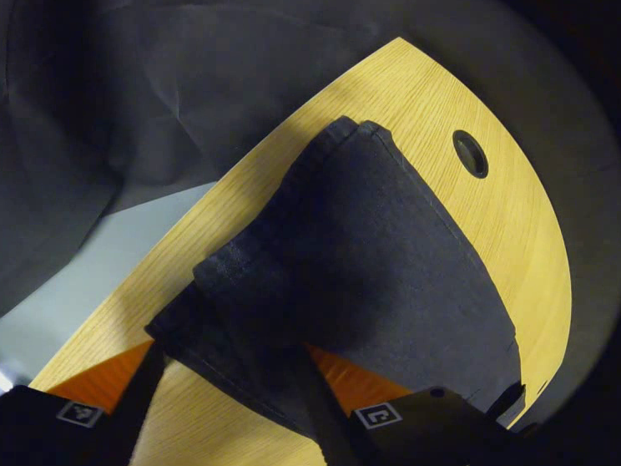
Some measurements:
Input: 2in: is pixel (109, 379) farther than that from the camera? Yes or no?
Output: Yes.
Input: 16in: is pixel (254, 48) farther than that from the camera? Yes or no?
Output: No.
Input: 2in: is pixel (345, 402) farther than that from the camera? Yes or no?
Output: Yes.
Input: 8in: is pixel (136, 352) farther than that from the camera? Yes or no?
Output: No.
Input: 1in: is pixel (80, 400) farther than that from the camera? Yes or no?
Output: Yes.
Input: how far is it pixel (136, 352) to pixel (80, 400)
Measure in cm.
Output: 6cm.
